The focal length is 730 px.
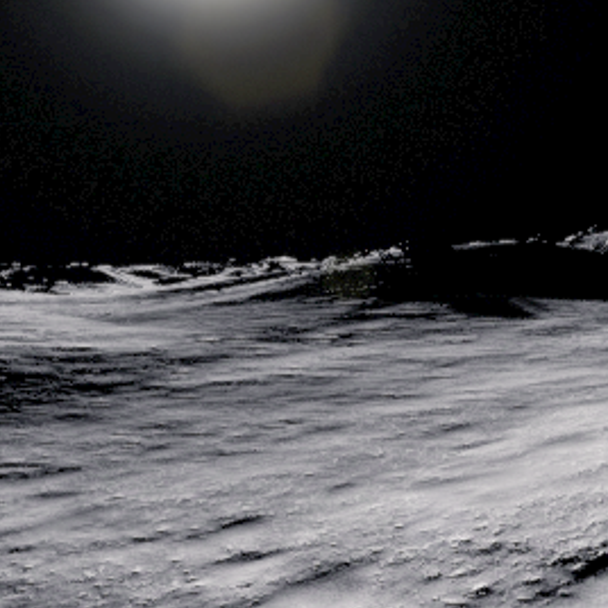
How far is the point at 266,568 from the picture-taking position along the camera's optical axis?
6324 mm

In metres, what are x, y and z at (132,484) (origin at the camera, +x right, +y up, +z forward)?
(-2.25, -2.49, 9.85)

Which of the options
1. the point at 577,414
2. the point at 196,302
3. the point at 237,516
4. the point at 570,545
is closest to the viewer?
the point at 570,545

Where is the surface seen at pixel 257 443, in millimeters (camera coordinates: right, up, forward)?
(-677, -2247, 11287)

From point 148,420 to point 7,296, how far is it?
131 ft

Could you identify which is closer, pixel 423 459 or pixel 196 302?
pixel 423 459

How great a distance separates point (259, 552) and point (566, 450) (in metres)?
3.68

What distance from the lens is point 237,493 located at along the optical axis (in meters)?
8.82

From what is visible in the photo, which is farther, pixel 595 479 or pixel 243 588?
pixel 595 479

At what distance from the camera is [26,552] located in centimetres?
774

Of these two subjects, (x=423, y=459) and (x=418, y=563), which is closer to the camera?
(x=418, y=563)

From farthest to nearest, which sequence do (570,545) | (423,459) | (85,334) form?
(85,334), (423,459), (570,545)

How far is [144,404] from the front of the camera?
1480 centimetres

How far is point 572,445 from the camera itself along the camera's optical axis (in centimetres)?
809

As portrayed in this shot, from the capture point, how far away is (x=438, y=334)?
21.3 m

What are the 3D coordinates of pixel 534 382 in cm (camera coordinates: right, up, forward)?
(447, -157, 1347)

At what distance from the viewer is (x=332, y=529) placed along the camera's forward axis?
7.03 m

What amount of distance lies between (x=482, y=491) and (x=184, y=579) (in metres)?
3.01

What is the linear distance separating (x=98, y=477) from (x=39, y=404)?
5.79 meters

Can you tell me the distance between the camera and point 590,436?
8332mm

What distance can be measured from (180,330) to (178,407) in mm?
11410

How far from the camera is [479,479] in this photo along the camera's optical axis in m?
7.56

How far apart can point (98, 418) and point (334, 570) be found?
9003mm
